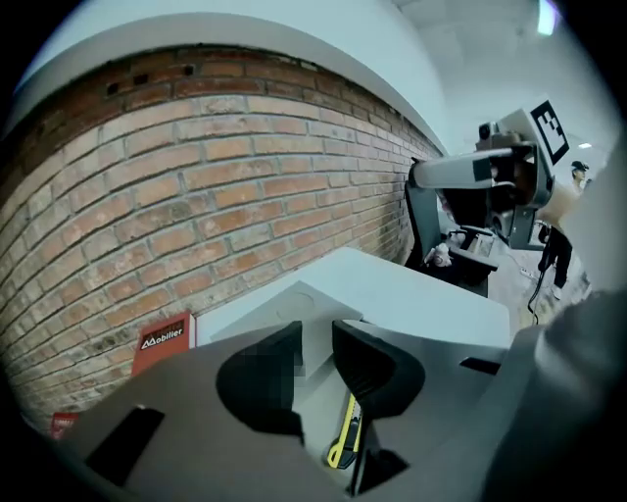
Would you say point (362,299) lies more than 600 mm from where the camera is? no
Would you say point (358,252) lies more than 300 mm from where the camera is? yes
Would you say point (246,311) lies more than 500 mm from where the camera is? no
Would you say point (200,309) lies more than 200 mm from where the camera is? yes
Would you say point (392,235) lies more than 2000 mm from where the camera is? no
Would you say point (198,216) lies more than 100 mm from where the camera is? yes
